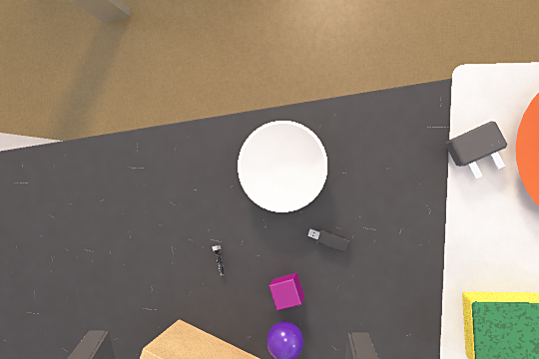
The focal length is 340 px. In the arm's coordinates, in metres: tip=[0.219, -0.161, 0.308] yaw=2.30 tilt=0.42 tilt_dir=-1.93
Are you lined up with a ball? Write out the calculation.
Ball: at (284, 340)
Where the gripper would land: (307, 240)
Offset right in the image ≈ -0.018 m
Offset up in the image ≈ -0.098 m
Image right, in the arm's axes = (cos(yaw), sin(yaw)) = (cos(2.30), sin(2.30)) = (-0.666, 0.746)
Image up, in the arm's axes = (-sin(yaw), cos(yaw)) = (-0.746, -0.666)
Move = offset right × image right + offset up × image up = -0.018 × (-0.666, 0.746) + (-0.098) × (-0.746, -0.666) = (0.085, 0.052) m
Target = tip + move = (0.219, -0.161) + (0.085, 0.052) = (0.304, -0.109) m
Length of the move = √(0.085² + 0.052²) = 0.100 m
Lined up (within 0.02 m)? 0.100 ≥ 0.02, so no
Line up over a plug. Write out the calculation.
Plug: at (329, 239)
Where the gripper would land: (307, 240)
Offset right in the image ≈ 0.027 m
Offset up in the image ≈ 0.004 m
Image right, in the arm's axes = (cos(yaw), sin(yaw)) = (cos(2.30), sin(2.30)) = (-0.666, 0.746)
Image up, in the arm's axes = (-sin(yaw), cos(yaw)) = (-0.746, -0.666)
Move = offset right × image right + offset up × image up = 0.027 × (-0.666, 0.746) + 0.004 × (-0.746, -0.666) = (-0.021, 0.017) m
Target = tip + move = (0.219, -0.161) + (-0.021, 0.017) = (0.198, -0.144) m
Length of the move = √((-0.021)² + 0.017²) = 0.027 m
Lined up before moving (within 0.02 m)? 0.027 ≥ 0.02, so no
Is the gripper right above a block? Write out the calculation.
Block: at (286, 291)
Where the gripper would land: (307, 240)
Offset right in the image ≈ -0.017 m
Offset up in the image ≈ -0.051 m
Image right, in the arm's axes = (cos(yaw), sin(yaw)) = (cos(2.30), sin(2.30)) = (-0.666, 0.746)
Image up, in the arm's axes = (-sin(yaw), cos(yaw)) = (-0.746, -0.666)
Move = offset right × image right + offset up × image up = -0.017 × (-0.666, 0.746) + (-0.051) × (-0.746, -0.666) = (0.049, 0.021) m
Target = tip + move = (0.219, -0.161) + (0.049, 0.021) = (0.268, -0.140) m
Length of the move = √(0.049² + 0.021²) = 0.053 m
Lined up (within 0.02 m)? 0.053 ≥ 0.02, so no
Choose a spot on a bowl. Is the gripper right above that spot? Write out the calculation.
Bowl: at (282, 166)
Where the gripper would land: (307, 240)
Offset right in the image ≈ -0.027 m
Offset up in the image ≈ 0.085 m
Image right, in the arm's axes = (cos(yaw), sin(yaw)) = (cos(2.30), sin(2.30)) = (-0.666, 0.746)
Image up, in the arm's axes = (-sin(yaw), cos(yaw)) = (-0.746, -0.666)
Move = offset right × image right + offset up × image up = -0.027 × (-0.666, 0.746) + 0.085 × (-0.746, -0.666) = (-0.045, -0.077) m
Target = tip + move = (0.219, -0.161) + (-0.045, -0.077) = (0.174, -0.238) m
Length of the move = √((-0.045)² + (-0.077)²) = 0.089 m
Lined up (within 0.02 m)? 0.089 ≥ 0.02, so no
